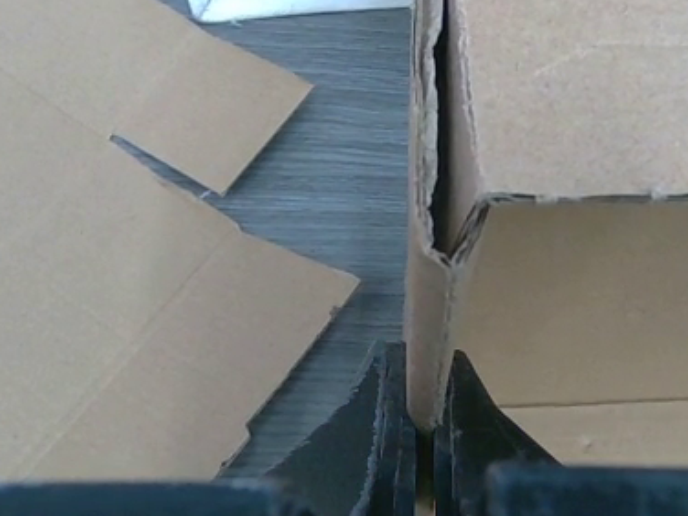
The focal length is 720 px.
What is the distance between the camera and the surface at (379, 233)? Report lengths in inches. About 10.7 in.
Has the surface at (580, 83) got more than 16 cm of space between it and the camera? No.
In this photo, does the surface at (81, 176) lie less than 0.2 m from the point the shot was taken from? No.
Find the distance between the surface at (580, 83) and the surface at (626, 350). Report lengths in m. roughly 0.134 m
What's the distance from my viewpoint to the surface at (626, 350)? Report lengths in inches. Depth: 8.0 in.
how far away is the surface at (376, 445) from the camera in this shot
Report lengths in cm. I'd estimate 9.2 cm.
